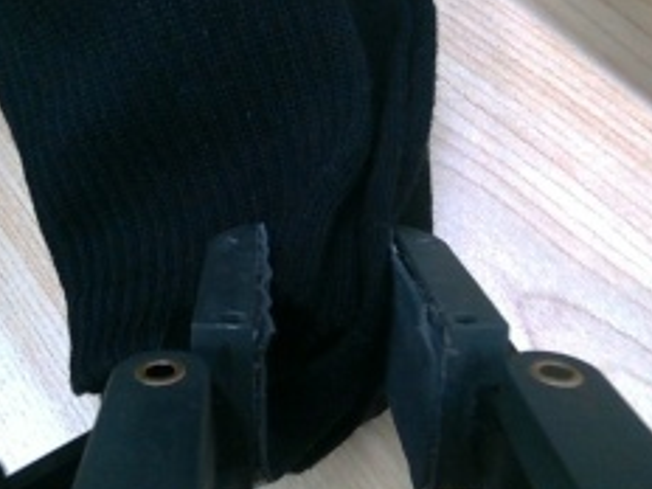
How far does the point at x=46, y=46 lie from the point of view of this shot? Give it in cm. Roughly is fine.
The camera is 10 centimetres from the point at x=46, y=46.
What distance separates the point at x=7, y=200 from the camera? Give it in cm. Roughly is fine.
I'd say 15 centimetres.
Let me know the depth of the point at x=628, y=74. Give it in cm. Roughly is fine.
Roughly 14 centimetres.
